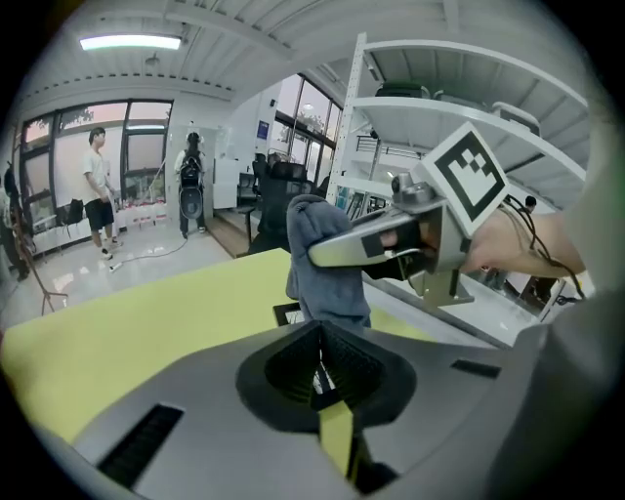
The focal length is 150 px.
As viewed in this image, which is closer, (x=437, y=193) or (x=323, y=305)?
(x=437, y=193)

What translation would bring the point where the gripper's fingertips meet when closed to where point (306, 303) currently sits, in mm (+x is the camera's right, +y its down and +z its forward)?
(-18, 13, 64)

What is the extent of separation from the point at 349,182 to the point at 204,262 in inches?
69.39

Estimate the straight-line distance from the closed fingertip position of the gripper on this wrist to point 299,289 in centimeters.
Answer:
6.6

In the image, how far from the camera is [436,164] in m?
0.090

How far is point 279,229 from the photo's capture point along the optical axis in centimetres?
141.6

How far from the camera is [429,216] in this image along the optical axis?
102 mm

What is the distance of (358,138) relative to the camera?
5.434 m

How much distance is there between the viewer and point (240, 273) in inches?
11.69

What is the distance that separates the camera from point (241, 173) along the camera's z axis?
285.5 cm

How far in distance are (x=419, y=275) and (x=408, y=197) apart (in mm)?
77

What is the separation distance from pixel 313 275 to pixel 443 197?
0.462 ft

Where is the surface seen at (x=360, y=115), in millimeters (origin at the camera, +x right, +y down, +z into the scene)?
(287, -834, 711)

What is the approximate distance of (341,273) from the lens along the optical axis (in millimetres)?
159

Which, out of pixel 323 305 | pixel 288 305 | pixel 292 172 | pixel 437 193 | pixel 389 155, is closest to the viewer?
pixel 437 193

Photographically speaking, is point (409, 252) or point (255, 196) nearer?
point (409, 252)

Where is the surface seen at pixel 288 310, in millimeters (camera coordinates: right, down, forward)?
(-42, 97, 223)

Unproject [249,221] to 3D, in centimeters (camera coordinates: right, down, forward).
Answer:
(-51.8, -22.3, 110.5)

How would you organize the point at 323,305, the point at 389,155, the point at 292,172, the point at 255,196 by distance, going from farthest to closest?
1. the point at 389,155
2. the point at 255,196
3. the point at 292,172
4. the point at 323,305

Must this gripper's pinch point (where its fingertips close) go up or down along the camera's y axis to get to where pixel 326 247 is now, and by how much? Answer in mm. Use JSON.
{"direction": "up", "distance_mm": 55}

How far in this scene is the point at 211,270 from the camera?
0.921 feet

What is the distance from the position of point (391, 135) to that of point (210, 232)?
104.33 inches

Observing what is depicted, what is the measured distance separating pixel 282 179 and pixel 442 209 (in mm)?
1438

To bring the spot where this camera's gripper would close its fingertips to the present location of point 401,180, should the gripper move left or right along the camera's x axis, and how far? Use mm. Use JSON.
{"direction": "right", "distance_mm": 81}

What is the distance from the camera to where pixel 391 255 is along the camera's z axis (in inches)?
4.59

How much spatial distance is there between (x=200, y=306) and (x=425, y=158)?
343mm

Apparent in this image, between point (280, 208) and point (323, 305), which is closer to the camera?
point (323, 305)
